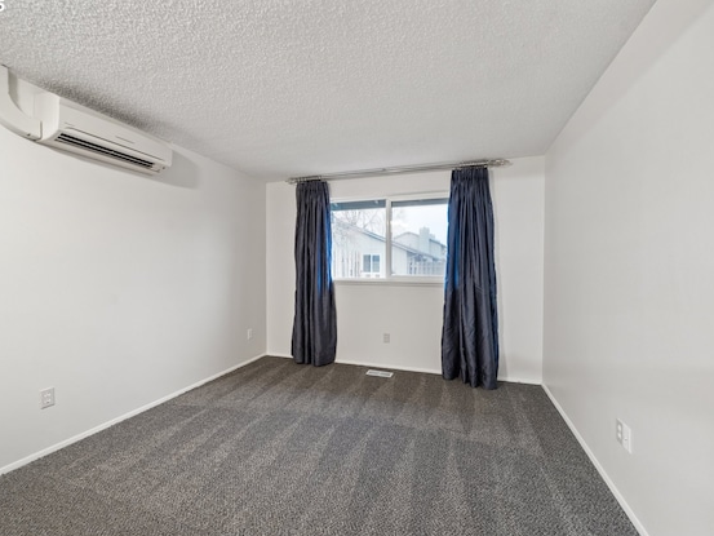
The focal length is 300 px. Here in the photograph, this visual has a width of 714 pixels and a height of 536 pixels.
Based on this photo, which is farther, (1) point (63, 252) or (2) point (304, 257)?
(2) point (304, 257)

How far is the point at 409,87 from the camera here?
176 centimetres

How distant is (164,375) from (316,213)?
2156 millimetres

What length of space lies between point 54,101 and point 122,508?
7.32 ft

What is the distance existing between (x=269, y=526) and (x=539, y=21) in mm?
2522

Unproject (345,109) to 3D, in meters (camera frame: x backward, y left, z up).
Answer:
(-2.01, 0.08, 1.07)

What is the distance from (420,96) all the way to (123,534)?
8.83 feet

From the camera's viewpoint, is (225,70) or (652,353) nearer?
(652,353)

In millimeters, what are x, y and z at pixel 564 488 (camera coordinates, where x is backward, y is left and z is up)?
(-1516, -1069, -1134)

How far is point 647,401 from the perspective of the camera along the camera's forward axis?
1.23 metres

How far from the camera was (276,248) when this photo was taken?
12.5 ft

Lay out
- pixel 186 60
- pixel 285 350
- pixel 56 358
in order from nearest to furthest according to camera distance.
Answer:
pixel 186 60 → pixel 56 358 → pixel 285 350

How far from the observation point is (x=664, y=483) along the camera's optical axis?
113cm

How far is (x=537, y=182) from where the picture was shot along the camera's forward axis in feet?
9.57

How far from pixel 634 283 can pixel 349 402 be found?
2090mm

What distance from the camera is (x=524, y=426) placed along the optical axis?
2119 mm

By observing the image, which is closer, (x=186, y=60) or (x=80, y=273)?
(x=186, y=60)

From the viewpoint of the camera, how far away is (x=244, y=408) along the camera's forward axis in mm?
2412

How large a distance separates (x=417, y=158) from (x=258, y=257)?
7.23 ft

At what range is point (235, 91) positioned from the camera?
1.81 m

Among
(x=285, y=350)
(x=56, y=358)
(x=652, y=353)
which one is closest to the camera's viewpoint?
(x=652, y=353)

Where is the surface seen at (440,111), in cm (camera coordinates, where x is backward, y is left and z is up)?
(-205, -58, 107)

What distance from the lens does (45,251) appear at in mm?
1838
